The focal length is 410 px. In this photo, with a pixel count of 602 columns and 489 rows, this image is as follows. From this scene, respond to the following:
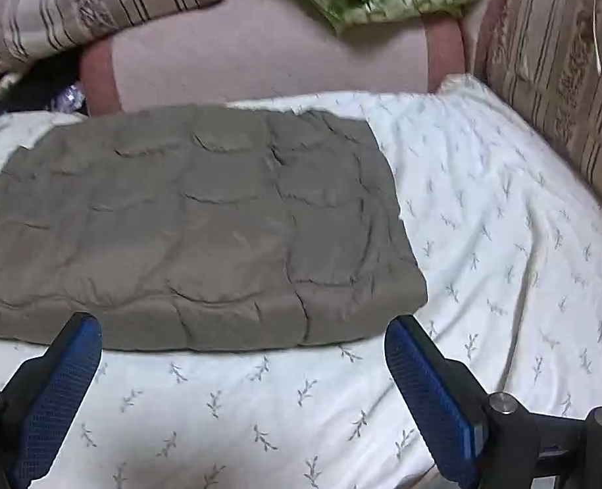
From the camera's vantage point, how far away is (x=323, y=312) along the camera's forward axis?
0.319 metres

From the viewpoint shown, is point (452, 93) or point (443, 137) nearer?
point (443, 137)

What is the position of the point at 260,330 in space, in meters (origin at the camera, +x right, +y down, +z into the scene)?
(-0.032, 0.070, 0.323)

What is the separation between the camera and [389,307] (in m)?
0.326

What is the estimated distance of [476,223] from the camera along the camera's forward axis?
469mm

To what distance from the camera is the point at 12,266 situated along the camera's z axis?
1.066 feet

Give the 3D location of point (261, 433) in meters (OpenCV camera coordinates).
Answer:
(-0.028, 0.156, 0.307)

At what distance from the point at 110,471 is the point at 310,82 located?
0.700 m

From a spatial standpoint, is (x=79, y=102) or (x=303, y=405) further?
(x=79, y=102)

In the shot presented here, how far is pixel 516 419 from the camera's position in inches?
2.83

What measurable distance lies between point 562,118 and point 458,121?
0.192 meters

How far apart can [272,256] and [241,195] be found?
0.243 feet

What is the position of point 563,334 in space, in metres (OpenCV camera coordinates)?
(0.266, 0.095, 0.337)

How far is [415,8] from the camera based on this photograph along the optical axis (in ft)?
2.060

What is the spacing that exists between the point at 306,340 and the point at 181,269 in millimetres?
121

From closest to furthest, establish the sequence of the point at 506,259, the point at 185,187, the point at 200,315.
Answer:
the point at 200,315
the point at 185,187
the point at 506,259

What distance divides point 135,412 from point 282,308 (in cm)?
16.4

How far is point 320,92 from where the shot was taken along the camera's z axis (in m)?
0.740

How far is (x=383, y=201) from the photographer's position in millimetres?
400

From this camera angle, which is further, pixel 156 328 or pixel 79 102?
pixel 79 102

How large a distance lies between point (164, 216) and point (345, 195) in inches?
6.97

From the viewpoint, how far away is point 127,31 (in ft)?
2.210

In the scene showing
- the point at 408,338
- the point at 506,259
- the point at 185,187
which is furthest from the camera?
the point at 506,259
